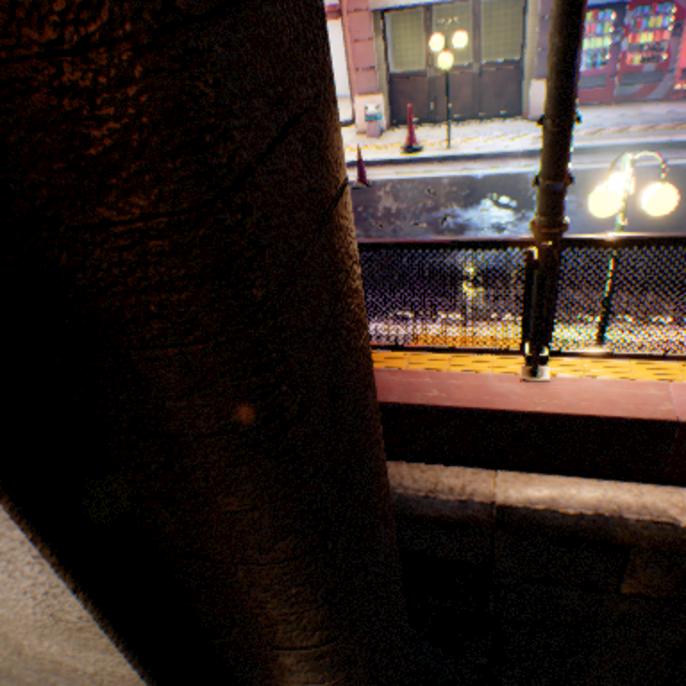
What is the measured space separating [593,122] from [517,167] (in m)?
2.37

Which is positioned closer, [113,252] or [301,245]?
[113,252]

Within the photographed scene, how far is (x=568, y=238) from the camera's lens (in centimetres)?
453

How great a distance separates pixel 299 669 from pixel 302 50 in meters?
2.97

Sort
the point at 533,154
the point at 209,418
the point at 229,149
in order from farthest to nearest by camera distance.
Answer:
the point at 533,154, the point at 209,418, the point at 229,149

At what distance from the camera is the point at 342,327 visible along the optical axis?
2.60 metres

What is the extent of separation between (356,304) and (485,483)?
3.09 metres

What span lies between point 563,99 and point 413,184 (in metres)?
8.34

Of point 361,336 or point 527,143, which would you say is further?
point 527,143

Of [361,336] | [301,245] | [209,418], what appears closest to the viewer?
[209,418]

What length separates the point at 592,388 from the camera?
4.96 meters

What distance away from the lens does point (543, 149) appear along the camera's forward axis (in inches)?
163

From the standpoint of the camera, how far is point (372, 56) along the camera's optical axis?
43.6ft

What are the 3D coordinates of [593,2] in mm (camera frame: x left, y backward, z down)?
(-5277, -12533, -7156)

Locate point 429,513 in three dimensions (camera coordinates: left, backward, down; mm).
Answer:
(-812, -5377, 1625)

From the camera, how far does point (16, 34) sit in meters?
1.23

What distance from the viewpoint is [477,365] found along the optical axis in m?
6.92

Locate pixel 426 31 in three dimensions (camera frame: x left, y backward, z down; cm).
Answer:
(-180, -1293, -683)

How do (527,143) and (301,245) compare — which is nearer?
(301,245)

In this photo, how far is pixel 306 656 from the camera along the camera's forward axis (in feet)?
9.68

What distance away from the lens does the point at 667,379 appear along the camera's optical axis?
20.7 ft

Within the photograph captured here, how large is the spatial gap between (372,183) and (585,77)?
5.39 m

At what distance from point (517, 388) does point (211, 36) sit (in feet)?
14.0
